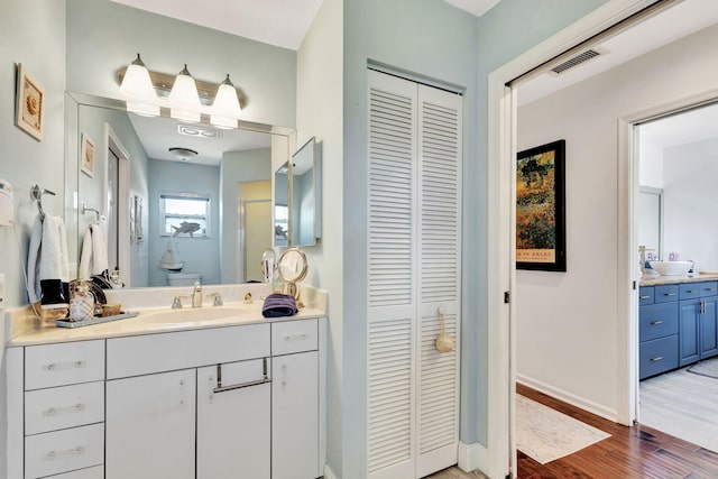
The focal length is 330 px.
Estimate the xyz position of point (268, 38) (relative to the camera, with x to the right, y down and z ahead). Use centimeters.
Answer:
(-58, -130, 214)

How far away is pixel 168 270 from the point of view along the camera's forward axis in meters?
1.98

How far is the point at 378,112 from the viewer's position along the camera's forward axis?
5.57 feet

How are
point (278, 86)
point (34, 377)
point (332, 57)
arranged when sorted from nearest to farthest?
point (34, 377) → point (332, 57) → point (278, 86)

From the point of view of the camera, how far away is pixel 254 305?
6.64 feet

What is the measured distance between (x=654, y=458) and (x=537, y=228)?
1.73 metres

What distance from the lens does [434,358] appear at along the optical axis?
1.84 meters

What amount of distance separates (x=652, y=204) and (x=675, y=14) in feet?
11.0

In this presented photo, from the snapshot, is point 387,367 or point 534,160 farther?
point 534,160

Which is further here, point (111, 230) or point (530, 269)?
point (530, 269)

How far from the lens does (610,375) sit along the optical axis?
7.92ft

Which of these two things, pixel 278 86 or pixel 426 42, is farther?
pixel 278 86

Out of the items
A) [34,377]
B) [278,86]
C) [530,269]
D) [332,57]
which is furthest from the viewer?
[530,269]

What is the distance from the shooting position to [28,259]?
4.44ft

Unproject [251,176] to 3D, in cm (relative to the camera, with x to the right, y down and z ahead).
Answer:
(-71, -42, 221)

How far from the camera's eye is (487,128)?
188 cm

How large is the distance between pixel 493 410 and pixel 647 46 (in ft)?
8.44

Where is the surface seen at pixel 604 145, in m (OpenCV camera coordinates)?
(1.86, -0.71, 2.52)

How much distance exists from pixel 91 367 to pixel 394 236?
1.41 m

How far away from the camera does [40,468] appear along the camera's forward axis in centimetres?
123

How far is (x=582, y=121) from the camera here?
2664mm

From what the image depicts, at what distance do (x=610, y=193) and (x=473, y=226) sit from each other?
52.1 inches

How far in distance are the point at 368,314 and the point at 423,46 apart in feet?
4.79
